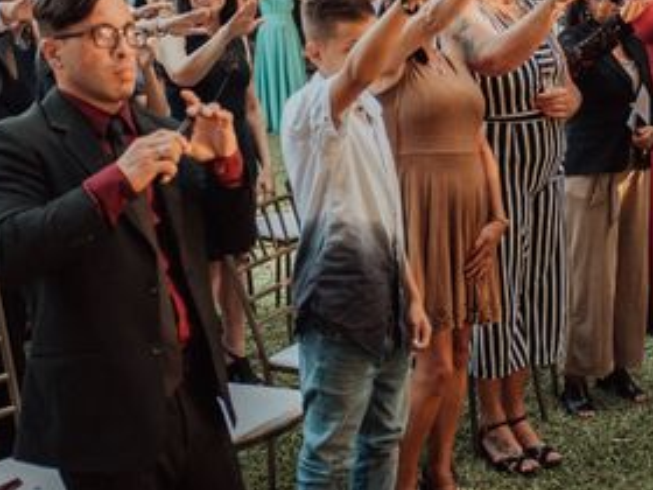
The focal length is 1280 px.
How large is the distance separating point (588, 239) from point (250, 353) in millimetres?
1983

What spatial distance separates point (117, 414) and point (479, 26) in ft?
6.41

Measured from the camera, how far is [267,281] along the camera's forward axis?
765cm

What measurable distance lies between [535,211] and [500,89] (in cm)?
50

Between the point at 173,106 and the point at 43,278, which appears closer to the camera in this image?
the point at 43,278

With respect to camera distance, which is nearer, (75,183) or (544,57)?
(75,183)

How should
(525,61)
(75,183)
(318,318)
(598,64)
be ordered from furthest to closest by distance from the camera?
1. (598,64)
2. (525,61)
3. (318,318)
4. (75,183)

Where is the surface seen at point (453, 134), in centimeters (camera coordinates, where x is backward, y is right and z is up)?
(-380, 38, 33)

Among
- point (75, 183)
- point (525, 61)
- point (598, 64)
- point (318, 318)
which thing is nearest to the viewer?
point (75, 183)

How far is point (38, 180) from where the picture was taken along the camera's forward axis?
260 cm

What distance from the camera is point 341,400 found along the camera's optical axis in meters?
3.42

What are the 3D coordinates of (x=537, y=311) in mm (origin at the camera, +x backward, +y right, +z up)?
(-4598, 759, -238)

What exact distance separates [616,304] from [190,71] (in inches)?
79.0

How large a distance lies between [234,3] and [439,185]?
2.06 meters

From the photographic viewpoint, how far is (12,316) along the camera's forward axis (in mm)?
4468

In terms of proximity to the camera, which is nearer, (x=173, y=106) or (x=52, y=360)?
(x=52, y=360)

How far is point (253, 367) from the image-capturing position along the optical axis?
6.00 m

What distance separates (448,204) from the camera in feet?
12.6

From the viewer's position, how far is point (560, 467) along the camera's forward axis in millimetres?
4662

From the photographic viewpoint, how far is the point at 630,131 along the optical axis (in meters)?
5.15

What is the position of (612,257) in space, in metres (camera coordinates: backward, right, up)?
(-5.18, 1.16, -0.05)

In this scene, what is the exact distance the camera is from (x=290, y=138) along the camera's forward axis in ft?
11.0

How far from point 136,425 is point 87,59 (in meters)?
0.75
